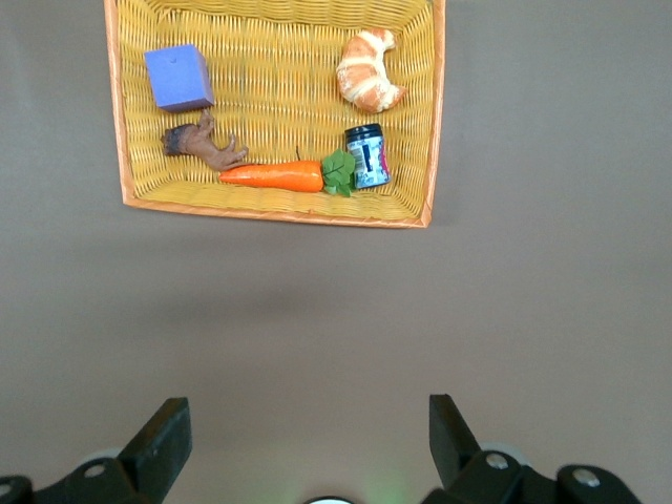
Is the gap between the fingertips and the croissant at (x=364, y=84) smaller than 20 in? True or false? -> true
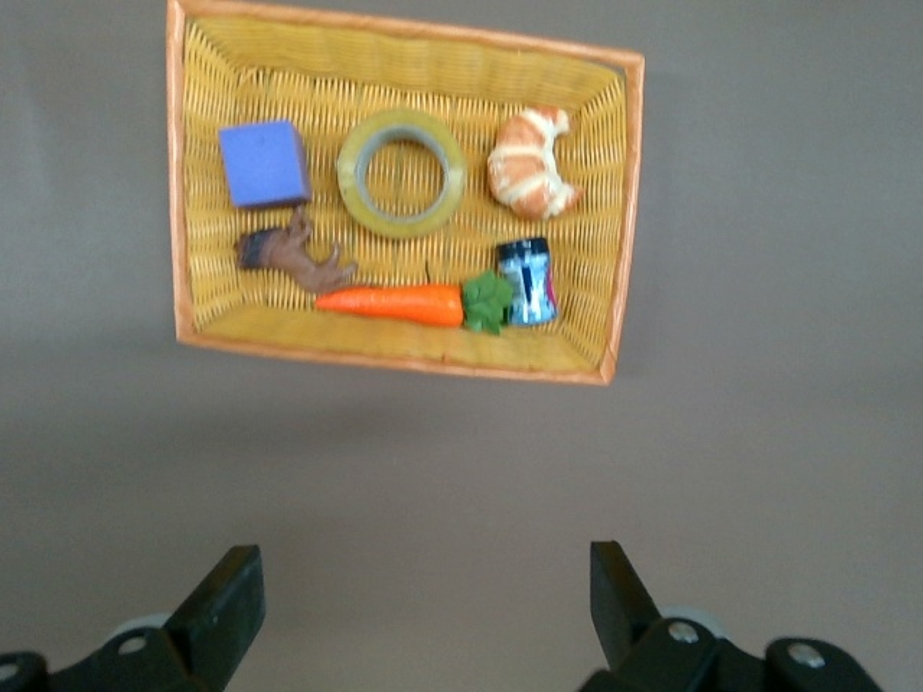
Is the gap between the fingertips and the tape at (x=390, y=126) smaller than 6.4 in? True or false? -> false
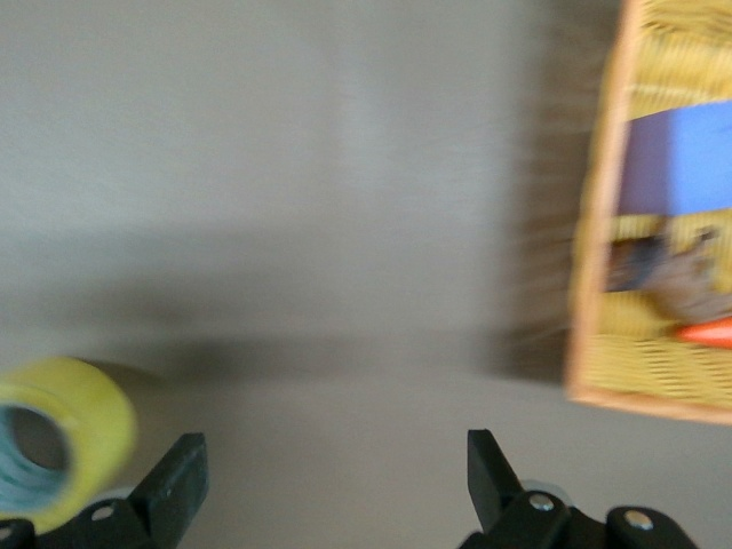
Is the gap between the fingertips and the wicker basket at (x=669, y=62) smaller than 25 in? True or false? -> true
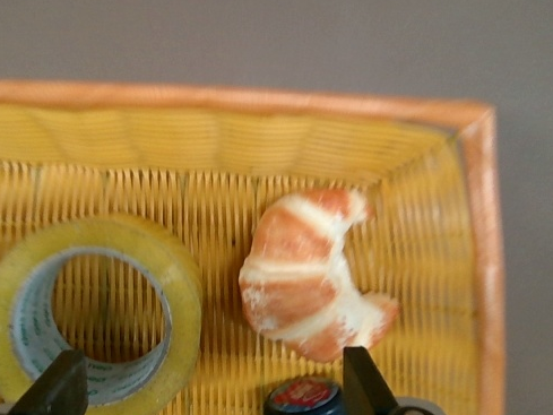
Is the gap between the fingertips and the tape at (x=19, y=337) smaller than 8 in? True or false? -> true
